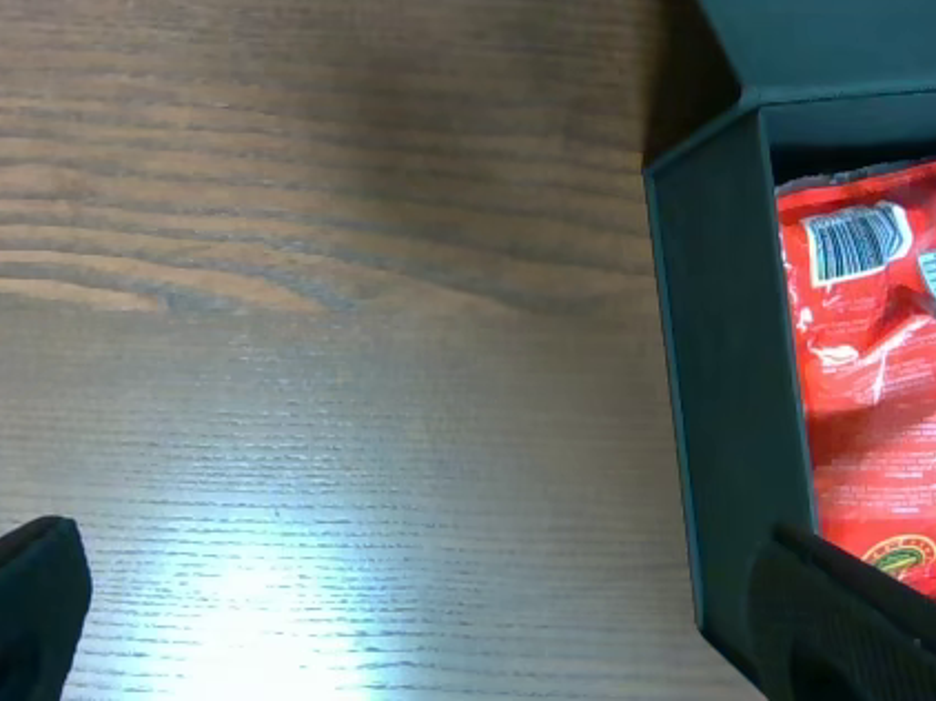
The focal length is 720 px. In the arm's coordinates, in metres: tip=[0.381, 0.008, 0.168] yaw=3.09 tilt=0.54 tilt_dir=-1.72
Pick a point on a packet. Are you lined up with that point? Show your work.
Packet: at (906, 280)
Spot straight below the gripper: (381, 432)
Gap right in the image: about 0.162 m
Gap up in the image: about 0.053 m
Image right, in the arm's axes = (cos(yaw), sin(yaw)) = (cos(3.09), sin(3.09)) = (-0.999, 0.052)
Image up, in the arm's axes = (-sin(yaw), cos(yaw)) = (-0.052, -0.999)
Move = gap right * image right + gap up * image up = 0.162 * (-0.999, 0.052) + 0.053 * (-0.052, -0.999) = (-0.165, -0.045) m
Goal = tip + move = (0.381, 0.008) + (-0.165, -0.045) = (0.216, -0.037) m
Length of the move = sqrt((-0.165)^2 + (-0.045)^2) = 0.171 m
Lined up (within 0.02 m)? 0.171 >= 0.02, so no
